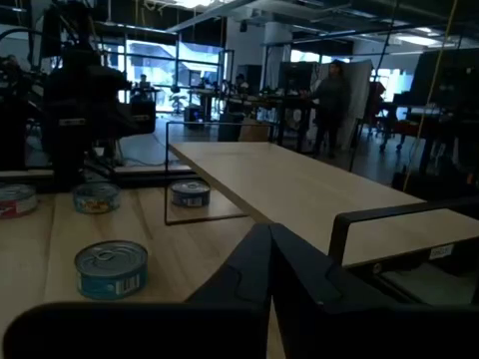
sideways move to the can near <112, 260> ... Left by 6.3 inches
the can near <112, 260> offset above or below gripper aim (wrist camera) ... Down by 6.7 inches
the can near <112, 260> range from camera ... 15.2 inches
